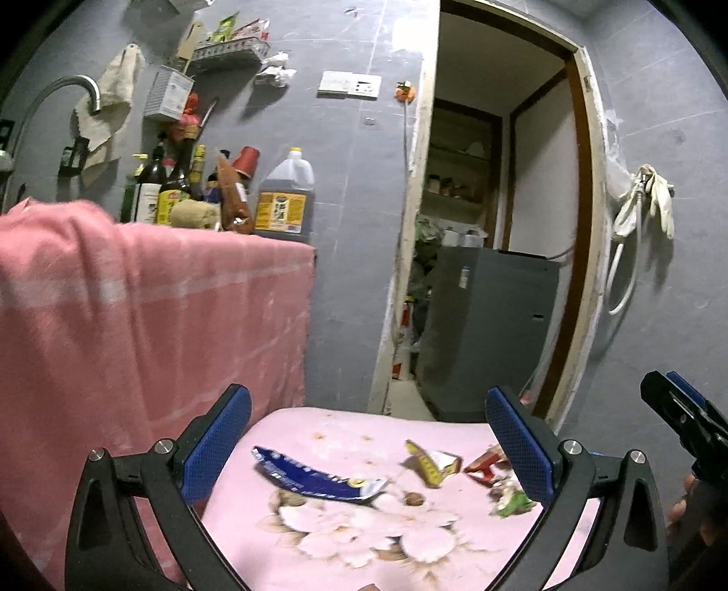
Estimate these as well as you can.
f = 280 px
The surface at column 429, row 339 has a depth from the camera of 1.52 metres.
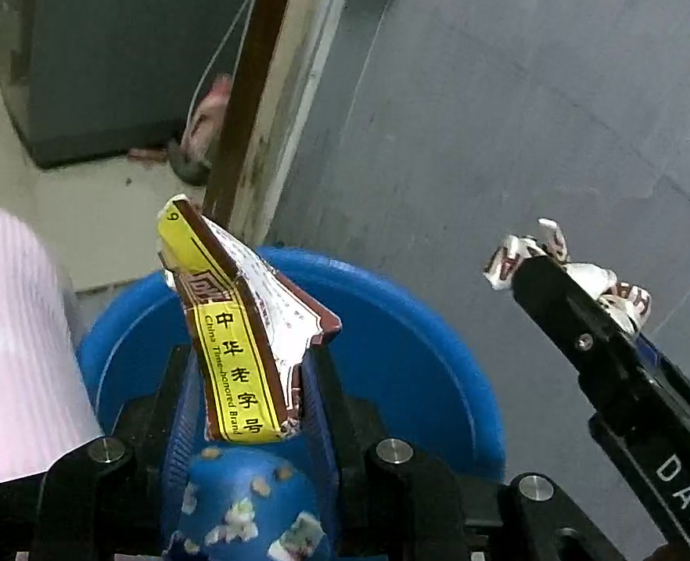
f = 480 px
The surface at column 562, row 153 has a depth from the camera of 0.55 metres.
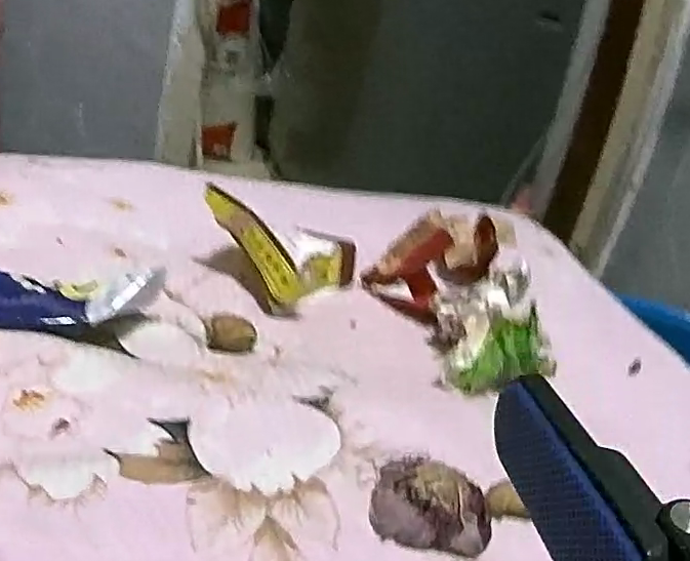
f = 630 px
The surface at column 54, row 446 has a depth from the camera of 0.18 metres.
